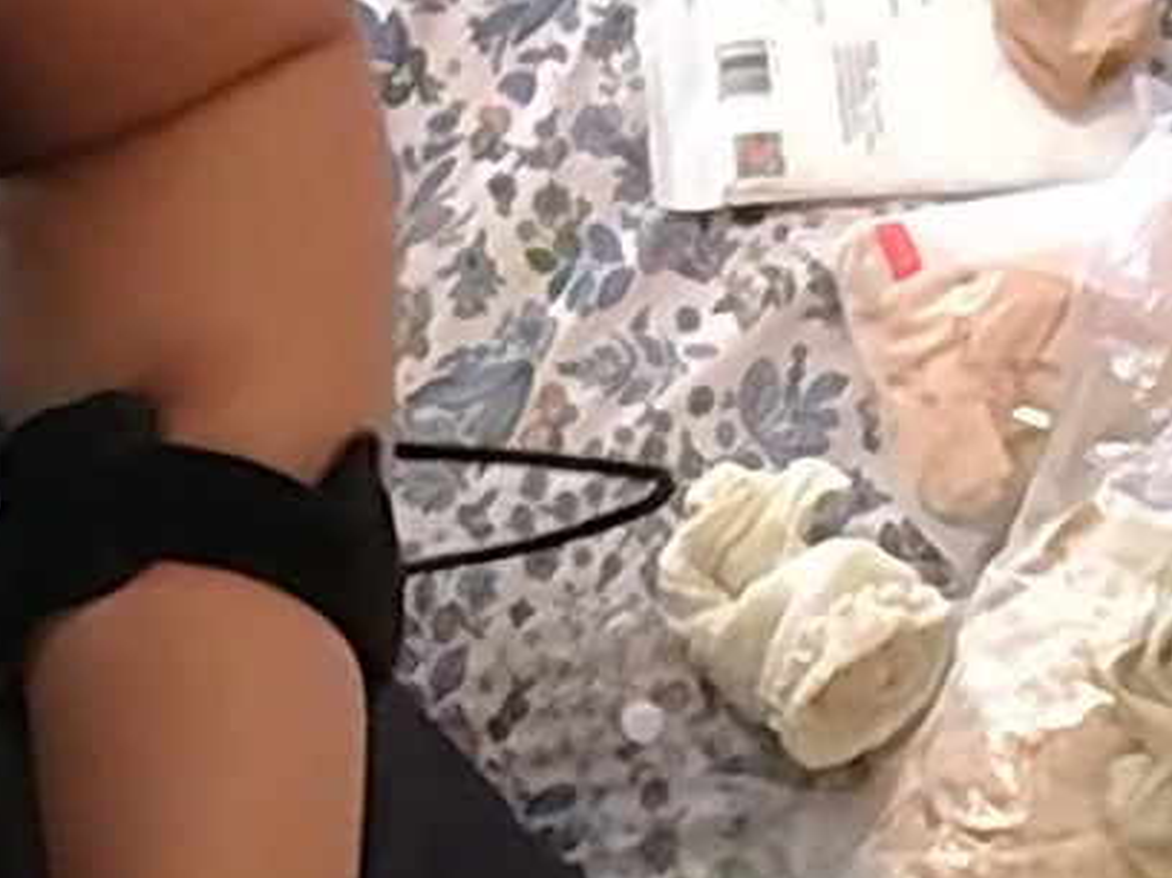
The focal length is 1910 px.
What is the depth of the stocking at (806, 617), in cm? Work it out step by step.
Endpoints: (691, 485), (905, 731)
Real span ≈ 9.6 cm
Apparent span = √((905 − 691)² + (731 − 485)²) = 326 px
Distance = focal length × real span ÷ apparent span = 1910 × 9.6 ÷ 326 = 56.2 cm
